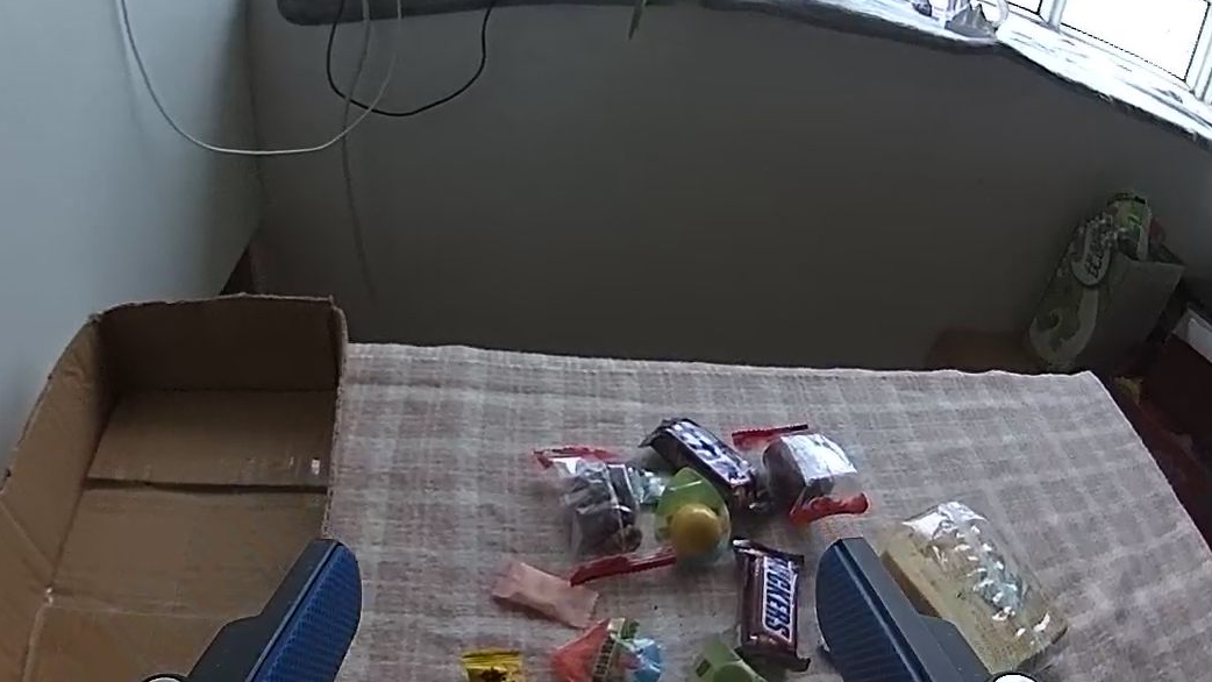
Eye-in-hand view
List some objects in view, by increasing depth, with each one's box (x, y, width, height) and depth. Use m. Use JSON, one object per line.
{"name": "brown Snickers bar", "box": [734, 540, 77, 132], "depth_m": 0.313}
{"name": "clear plastic snack package", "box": [877, 502, 190, 171], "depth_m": 0.324}
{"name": "clear plastic snack package", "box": [534, 446, 142, 139], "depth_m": 0.352}
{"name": "red clear snack packet", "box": [732, 425, 137, 101], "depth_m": 0.371}
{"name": "brown Snickers bar", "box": [643, 417, 122, 93], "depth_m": 0.396}
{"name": "cardboard box", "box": [1072, 251, 112, 123], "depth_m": 0.830}

